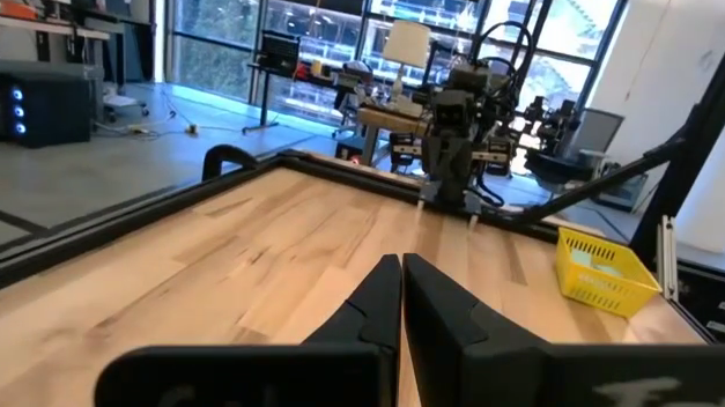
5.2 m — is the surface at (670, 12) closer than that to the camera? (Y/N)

Y

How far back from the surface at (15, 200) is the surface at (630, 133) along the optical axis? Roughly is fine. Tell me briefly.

The surface at (630, 133) is farther by 1.6 m.

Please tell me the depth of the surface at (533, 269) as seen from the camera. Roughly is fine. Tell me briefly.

Depth: 0.6 m.

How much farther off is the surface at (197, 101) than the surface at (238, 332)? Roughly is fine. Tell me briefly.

About 4.7 m.

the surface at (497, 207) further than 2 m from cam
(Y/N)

N

